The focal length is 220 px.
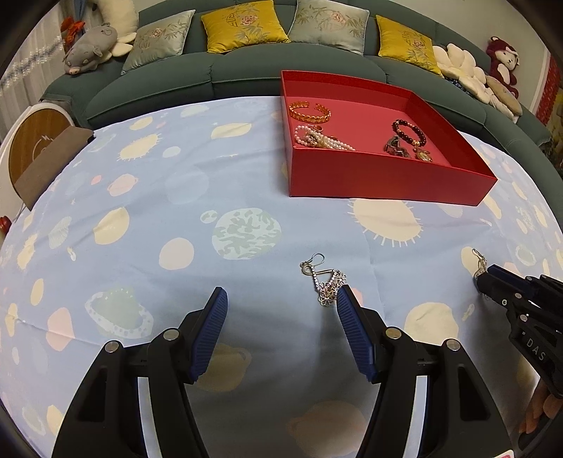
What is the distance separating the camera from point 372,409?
0.092 metres

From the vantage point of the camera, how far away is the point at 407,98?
0.291 m

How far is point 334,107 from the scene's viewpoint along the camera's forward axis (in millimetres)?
293

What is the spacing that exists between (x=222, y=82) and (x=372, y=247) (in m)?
0.835

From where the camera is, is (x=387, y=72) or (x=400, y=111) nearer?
(x=400, y=111)

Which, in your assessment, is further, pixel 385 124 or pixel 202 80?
pixel 202 80

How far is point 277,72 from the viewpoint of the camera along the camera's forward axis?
638 mm

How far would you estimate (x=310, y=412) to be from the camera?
9.3 centimetres

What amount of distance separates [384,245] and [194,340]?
0.144 m

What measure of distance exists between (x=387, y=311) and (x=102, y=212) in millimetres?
271

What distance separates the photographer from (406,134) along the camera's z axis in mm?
252

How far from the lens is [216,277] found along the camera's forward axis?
0.459ft

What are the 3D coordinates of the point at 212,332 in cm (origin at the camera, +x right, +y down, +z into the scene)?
(-3.3, 4.5, 9.3)

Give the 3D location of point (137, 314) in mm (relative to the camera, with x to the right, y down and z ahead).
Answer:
(-101, 54, 120)

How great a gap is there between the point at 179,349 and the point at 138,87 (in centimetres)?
103.3

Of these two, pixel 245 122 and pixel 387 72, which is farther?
pixel 387 72

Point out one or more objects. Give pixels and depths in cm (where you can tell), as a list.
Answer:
- brown card [49, 166]
- round wooden board [33, 141]
- green sofa [229, 70]: 63.0 cm
- red tray [387, 183]: 16.7 cm
- pearl bracelet [322, 139]

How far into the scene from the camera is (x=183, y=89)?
2.130 feet
